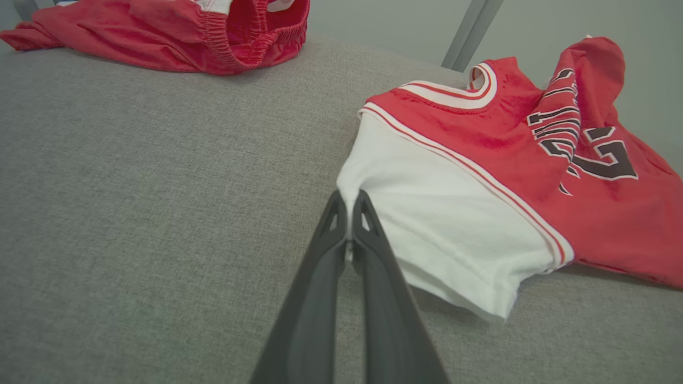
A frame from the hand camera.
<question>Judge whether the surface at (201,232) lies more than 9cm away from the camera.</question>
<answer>Yes</answer>
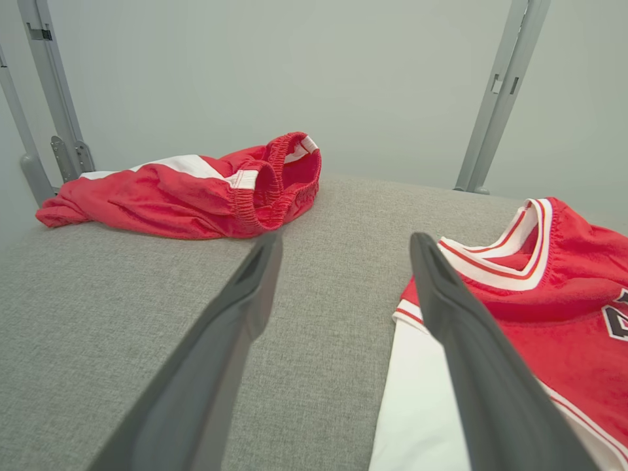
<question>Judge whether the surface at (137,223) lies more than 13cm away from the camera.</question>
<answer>Yes</answer>
